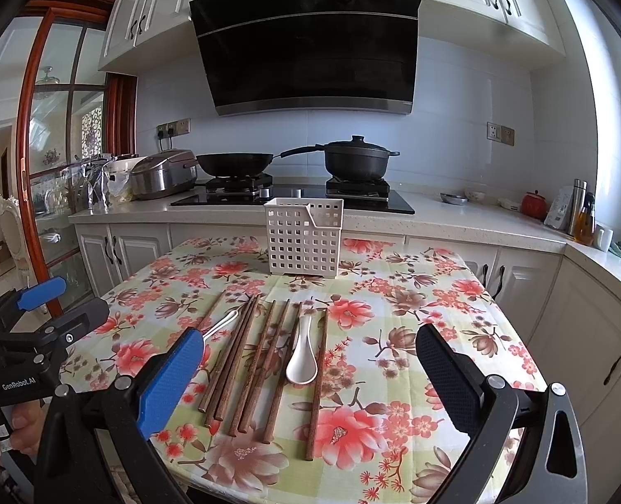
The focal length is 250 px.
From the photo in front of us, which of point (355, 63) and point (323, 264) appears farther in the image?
point (355, 63)

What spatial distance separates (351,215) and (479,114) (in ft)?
3.19

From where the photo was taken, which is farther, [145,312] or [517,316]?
[517,316]

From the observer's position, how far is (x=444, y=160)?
1036 millimetres

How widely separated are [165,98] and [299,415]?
1678mm

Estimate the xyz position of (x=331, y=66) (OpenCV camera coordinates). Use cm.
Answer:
(8.4, -75.1, 83.0)

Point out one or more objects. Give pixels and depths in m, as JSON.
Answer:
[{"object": "white perforated plastic holder", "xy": [304, 241], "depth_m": 0.492}]

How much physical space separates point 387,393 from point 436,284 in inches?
12.25

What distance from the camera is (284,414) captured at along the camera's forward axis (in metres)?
0.23

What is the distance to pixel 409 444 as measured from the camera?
7.21 inches

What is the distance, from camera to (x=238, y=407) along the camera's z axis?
0.23m

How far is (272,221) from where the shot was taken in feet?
1.60

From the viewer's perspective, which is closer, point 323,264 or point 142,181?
point 323,264

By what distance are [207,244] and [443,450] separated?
0.71m

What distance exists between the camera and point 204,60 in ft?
2.72

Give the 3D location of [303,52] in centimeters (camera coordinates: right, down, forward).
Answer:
(-2.8, -80.1, 79.4)

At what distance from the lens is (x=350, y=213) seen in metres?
0.65

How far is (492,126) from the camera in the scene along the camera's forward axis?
908 mm
